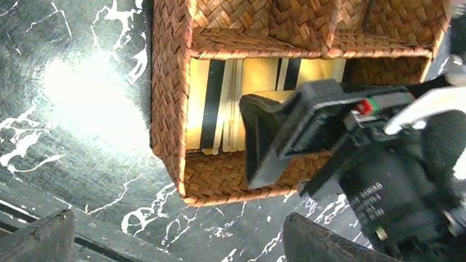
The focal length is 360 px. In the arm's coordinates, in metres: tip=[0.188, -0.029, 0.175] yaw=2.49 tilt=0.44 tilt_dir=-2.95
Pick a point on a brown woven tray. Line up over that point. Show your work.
Brown woven tray: pixel (368, 20)
Going straight down, the gripper lands at: (117, 96)
Error right in the picture ≈ 0.221 m
Error up in the picture ≈ 0.052 m
Picture right, in the arm's axes = (cos(yaw), sin(yaw)) = (cos(2.49), sin(2.49)) = (-0.795, 0.606)
Picture up, in the arm's axes = (-sin(yaw), cos(yaw)) = (-0.606, -0.795)
Move = error right * picture right + error up * picture up = 0.221 * (-0.795, 0.606) + 0.052 * (-0.606, -0.795) = (-0.207, 0.093) m
Target = tip + move = (0.188, -0.029) + (-0.207, 0.093) = (-0.019, 0.064) m
Distance to move = sqrt((-0.207)^2 + 0.093^2) = 0.227 m
Lined up before the move (within 0.02 m)? 0.227 >= 0.02, so no
